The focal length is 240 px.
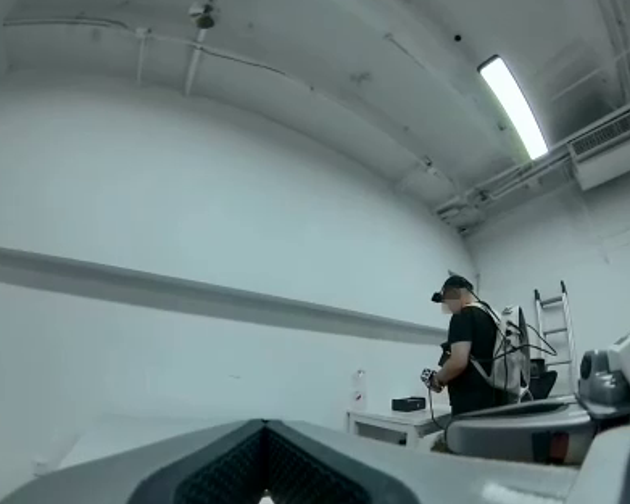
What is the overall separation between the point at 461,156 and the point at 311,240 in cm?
210.2

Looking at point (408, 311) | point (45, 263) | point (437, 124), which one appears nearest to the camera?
point (45, 263)

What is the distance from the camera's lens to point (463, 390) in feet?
3.58

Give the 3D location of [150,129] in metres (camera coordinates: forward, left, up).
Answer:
(1.305, 1.005, 0.848)

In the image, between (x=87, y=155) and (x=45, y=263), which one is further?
(x=87, y=155)

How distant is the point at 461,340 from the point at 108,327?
1.80 metres

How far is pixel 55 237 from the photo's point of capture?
0.78 m

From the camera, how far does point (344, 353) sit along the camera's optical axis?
1652 millimetres

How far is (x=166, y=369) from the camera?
967 mm

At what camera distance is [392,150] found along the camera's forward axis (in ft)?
7.65

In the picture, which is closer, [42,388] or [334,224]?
[42,388]

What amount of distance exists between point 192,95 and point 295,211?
1.22 metres

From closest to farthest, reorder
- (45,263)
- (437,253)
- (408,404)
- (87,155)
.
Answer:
(45,263) → (87,155) → (408,404) → (437,253)

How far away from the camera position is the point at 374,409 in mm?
1599

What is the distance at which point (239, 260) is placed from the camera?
1313 mm

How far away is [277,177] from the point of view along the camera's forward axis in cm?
173.2

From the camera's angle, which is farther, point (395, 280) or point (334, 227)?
point (395, 280)

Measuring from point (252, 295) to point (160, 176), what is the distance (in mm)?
891

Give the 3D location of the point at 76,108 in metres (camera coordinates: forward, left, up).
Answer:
(1.049, 1.462, 1.053)

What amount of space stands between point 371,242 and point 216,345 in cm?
145.9

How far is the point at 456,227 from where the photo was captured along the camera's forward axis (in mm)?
3334

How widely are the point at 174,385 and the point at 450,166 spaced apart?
10.719 ft

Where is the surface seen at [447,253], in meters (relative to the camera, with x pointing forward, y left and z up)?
(2.901, -1.596, 0.018)
